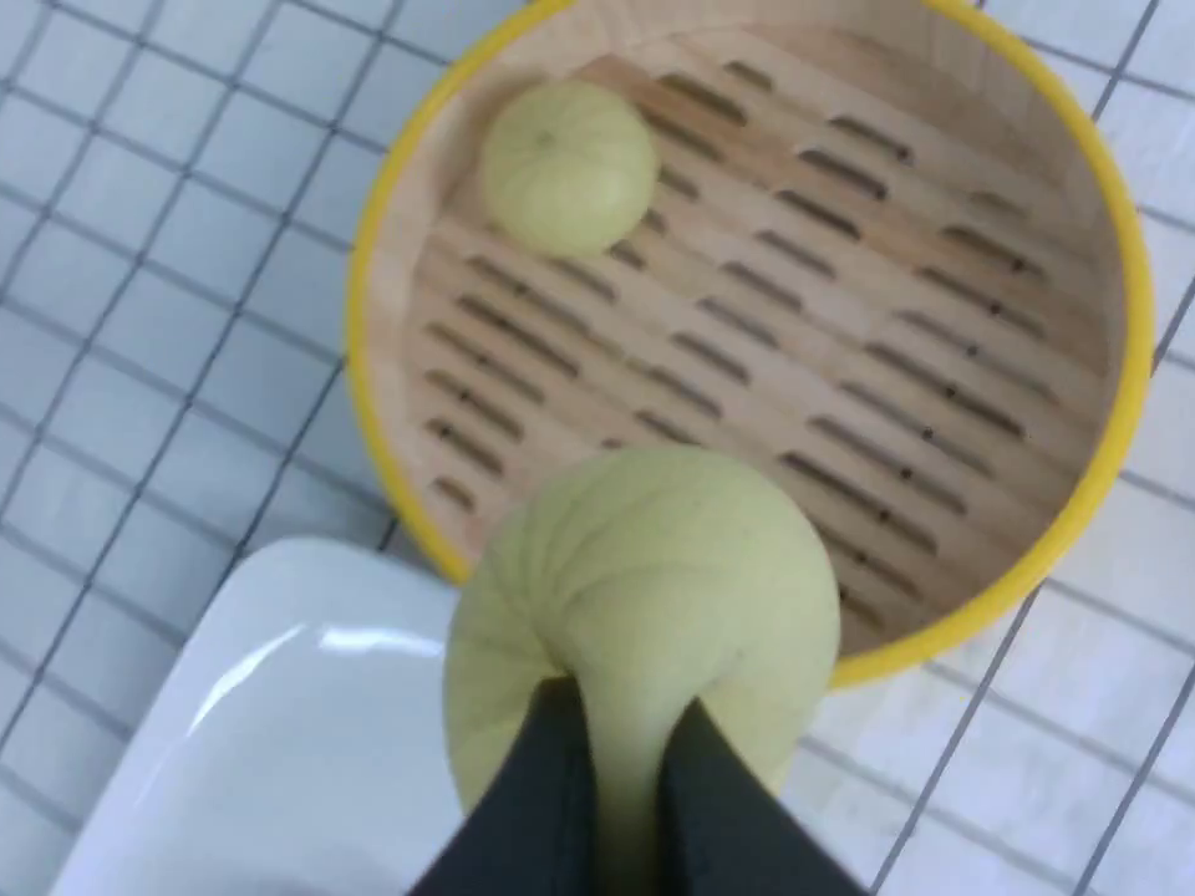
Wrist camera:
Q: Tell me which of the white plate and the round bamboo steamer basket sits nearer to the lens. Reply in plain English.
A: The closer one is the round bamboo steamer basket.
